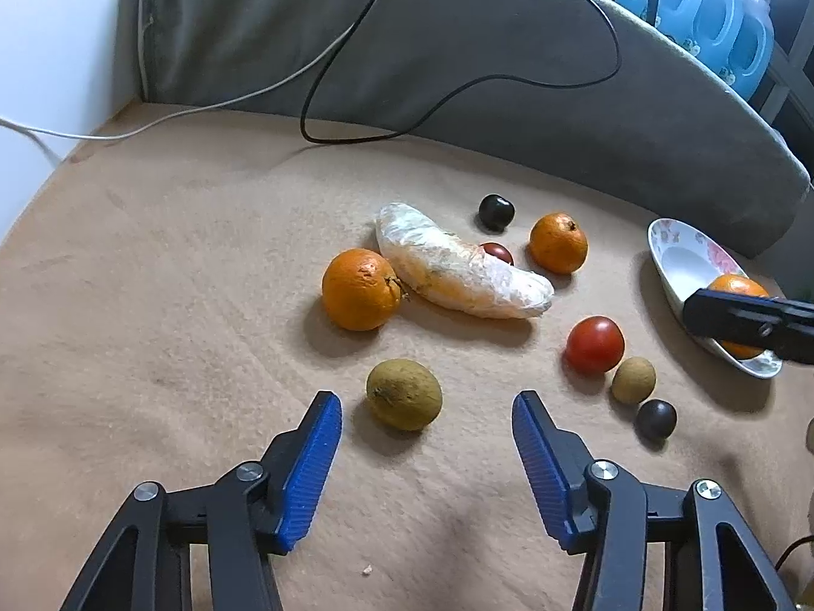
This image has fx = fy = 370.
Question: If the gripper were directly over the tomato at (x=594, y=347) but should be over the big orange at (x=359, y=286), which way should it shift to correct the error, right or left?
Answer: left

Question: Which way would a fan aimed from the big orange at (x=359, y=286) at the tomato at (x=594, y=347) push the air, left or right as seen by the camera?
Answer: right

